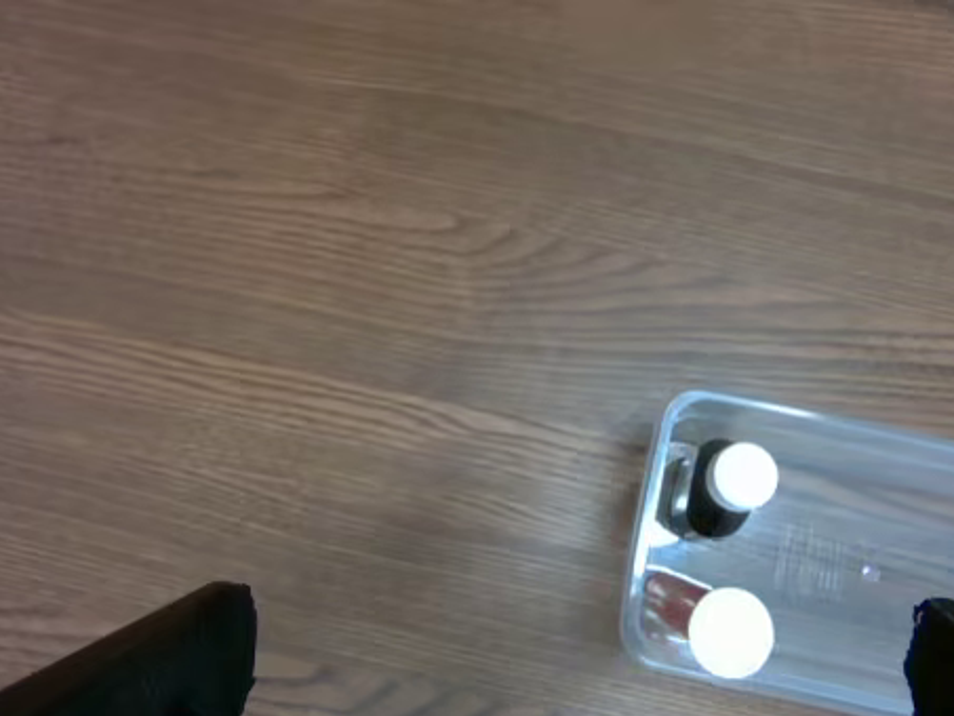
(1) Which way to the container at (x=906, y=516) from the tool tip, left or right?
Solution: right
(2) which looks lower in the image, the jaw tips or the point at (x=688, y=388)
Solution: the jaw tips
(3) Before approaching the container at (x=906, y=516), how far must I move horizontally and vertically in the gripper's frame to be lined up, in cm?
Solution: 20.5 to the right, 19.3 down
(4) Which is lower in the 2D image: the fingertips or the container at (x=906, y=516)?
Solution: the fingertips
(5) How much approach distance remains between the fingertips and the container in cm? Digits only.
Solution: 27.6
